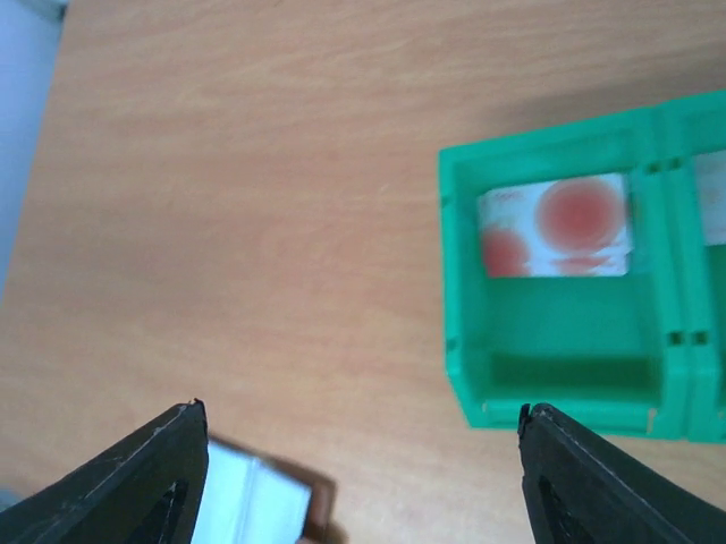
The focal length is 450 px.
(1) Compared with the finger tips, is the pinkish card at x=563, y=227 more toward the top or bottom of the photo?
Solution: top
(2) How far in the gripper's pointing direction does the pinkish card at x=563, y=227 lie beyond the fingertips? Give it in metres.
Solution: around 0.211 metres
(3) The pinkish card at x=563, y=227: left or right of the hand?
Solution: right
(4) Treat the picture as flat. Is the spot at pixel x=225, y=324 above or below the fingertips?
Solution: above
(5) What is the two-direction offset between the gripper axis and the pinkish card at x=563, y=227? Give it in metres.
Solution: right by 0.134 metres and down by 0.033 metres
